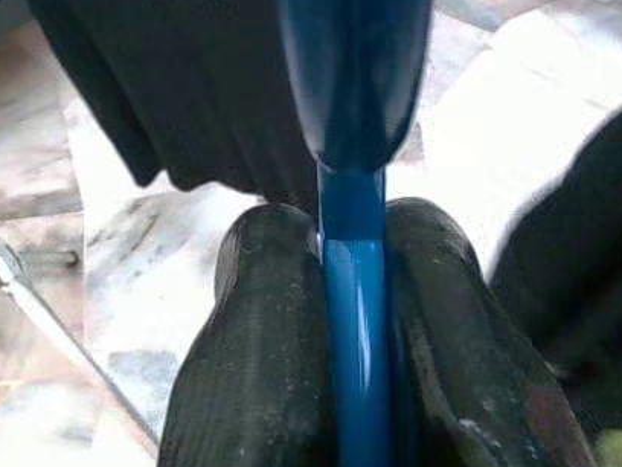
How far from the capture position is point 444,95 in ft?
3.916

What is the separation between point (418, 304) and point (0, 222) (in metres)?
1.318

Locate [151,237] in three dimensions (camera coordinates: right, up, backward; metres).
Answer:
(-0.294, -0.006, -1.140)

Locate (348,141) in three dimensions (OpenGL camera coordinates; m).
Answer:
(0.004, 0.010, -0.069)

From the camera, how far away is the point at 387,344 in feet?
0.248

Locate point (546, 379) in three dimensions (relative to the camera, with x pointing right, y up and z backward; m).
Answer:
(0.023, -0.014, -0.063)

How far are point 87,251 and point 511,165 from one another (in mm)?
782

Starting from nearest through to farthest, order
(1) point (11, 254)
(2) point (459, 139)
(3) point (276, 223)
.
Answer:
(3) point (276, 223) → (1) point (11, 254) → (2) point (459, 139)

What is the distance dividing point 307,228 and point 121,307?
104.4 centimetres

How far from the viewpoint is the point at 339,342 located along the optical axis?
0.075m

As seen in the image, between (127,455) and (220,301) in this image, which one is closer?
(220,301)

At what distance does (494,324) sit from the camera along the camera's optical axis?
0.219 feet

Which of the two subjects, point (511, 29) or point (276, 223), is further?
point (511, 29)

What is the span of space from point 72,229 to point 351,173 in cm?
120.1

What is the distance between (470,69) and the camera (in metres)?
1.215

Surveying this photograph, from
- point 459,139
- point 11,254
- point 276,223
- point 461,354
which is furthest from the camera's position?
point 459,139

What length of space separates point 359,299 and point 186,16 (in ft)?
2.016

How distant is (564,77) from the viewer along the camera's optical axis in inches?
45.65

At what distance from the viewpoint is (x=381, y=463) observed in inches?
2.84

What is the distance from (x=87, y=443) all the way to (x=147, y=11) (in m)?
0.660

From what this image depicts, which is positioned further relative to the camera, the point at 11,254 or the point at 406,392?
the point at 11,254

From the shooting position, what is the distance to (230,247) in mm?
87

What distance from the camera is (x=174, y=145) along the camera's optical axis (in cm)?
82.9
